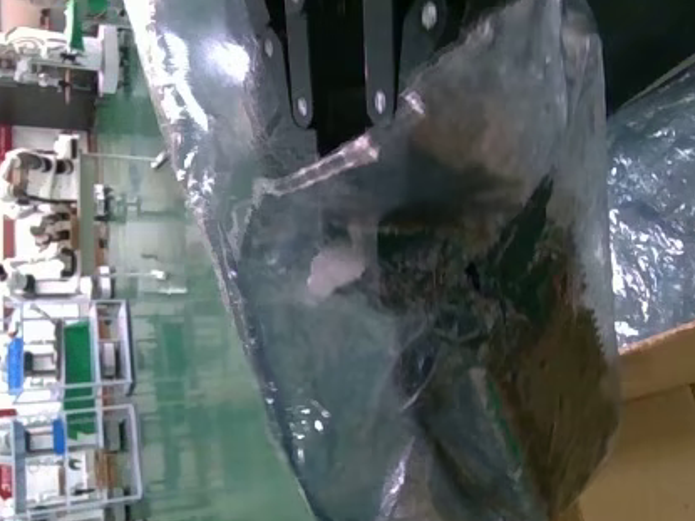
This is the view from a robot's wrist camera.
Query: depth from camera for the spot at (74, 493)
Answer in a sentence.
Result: Relative to the camera, the spot at (74, 493) sits at a depth of 5.82m.
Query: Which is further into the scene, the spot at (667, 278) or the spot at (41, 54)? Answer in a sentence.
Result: Of the spot at (667, 278) and the spot at (41, 54), the more distant from the viewpoint is the spot at (41, 54).
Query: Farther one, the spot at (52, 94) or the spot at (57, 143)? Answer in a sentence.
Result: Between the spot at (52, 94) and the spot at (57, 143), the one lying at greater depth is the spot at (52, 94).
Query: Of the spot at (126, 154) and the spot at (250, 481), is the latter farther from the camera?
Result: no
